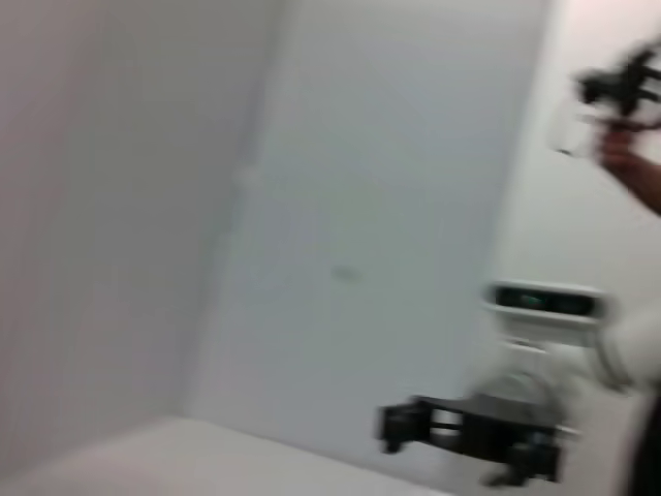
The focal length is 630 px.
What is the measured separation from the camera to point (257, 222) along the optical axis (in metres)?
0.969

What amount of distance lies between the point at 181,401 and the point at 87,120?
493 millimetres

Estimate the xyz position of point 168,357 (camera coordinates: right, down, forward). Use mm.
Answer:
(-214, 147, 873)

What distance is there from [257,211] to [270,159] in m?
0.082

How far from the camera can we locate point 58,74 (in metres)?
0.554

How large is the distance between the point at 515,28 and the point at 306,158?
13.75 inches

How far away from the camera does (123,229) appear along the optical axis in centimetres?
69.7

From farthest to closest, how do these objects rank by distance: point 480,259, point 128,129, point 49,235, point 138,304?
point 480,259, point 138,304, point 128,129, point 49,235

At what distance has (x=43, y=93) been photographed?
0.541 meters

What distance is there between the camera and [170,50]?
2.317 feet

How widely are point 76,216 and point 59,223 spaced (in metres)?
0.025

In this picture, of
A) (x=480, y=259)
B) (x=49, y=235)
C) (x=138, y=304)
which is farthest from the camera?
(x=480, y=259)

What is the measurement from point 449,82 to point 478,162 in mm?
125

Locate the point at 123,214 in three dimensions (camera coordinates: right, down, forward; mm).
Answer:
(-218, -40, 690)

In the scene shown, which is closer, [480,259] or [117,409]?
[117,409]

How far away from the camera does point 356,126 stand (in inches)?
37.03

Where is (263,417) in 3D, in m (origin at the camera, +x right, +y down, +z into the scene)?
(-0.089, 0.251, 0.945)

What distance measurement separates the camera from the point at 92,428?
733 mm

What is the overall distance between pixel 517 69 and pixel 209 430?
0.679m

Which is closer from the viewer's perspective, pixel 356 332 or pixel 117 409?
pixel 117 409

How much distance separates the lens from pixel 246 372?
0.957 m

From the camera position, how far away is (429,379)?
35.13 inches
